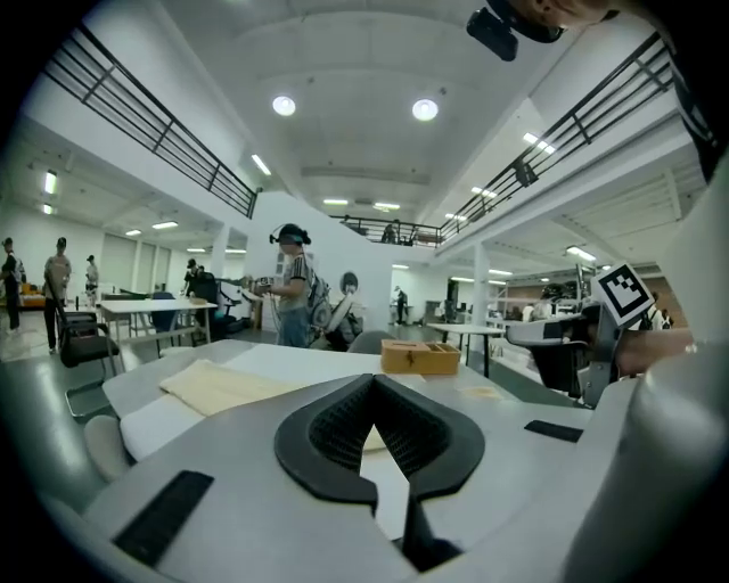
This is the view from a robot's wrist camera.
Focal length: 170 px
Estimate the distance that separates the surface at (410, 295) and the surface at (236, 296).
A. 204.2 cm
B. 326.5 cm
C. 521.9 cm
C. 521.9 cm
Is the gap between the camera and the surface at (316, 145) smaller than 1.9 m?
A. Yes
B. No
B. No
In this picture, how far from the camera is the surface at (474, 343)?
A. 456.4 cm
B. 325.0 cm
B. 325.0 cm
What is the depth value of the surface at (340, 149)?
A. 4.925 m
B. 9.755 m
A. 4.925 m
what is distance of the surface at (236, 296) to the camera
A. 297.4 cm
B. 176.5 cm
A. 297.4 cm
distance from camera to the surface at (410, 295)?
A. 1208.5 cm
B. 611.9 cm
B. 611.9 cm
